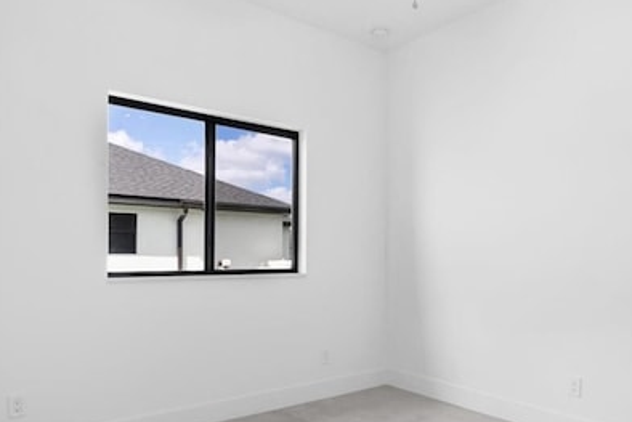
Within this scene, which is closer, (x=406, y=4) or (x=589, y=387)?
(x=589, y=387)

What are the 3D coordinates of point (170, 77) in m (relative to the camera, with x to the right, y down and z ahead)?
(-0.93, -0.84, 3.37)

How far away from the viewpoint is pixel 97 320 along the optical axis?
9.79 feet

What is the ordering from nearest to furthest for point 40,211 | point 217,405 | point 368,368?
point 40,211 → point 217,405 → point 368,368

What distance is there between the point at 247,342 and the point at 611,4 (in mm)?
3171

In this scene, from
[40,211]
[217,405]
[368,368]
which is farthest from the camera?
[368,368]

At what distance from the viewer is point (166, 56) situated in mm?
3363

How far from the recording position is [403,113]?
441 centimetres

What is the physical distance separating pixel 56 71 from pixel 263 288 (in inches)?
73.5

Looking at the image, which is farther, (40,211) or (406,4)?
(406,4)

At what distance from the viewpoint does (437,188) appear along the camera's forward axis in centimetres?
405

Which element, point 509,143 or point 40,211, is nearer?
point 40,211

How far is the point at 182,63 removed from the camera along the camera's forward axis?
3.43 meters

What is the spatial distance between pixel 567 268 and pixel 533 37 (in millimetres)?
1564

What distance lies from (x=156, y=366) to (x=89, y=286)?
25.8 inches

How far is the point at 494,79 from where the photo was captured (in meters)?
3.68

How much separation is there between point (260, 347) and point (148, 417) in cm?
89

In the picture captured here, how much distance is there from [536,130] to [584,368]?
1.57m

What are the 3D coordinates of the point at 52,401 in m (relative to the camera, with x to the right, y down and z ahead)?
(-1.47, 1.07, 2.79)

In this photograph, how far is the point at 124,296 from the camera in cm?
309

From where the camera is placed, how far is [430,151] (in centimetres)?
413

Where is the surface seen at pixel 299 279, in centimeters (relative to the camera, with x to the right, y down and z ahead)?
(-13, 55, 391)

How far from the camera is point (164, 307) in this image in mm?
3241
